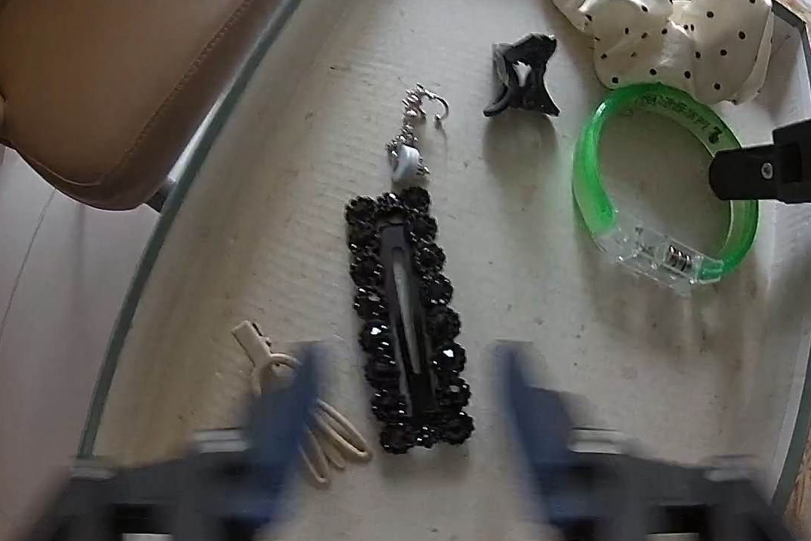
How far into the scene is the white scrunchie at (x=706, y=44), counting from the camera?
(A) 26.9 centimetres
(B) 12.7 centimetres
B
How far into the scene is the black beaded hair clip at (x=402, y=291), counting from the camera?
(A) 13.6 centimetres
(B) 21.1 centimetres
A
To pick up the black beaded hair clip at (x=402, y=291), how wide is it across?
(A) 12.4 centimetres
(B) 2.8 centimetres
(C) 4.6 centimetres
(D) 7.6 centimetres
B
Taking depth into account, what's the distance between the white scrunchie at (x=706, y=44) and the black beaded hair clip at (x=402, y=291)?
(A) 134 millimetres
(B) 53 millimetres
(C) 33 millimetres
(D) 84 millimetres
A
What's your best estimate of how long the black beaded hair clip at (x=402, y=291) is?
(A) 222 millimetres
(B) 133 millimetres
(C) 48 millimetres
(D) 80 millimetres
D
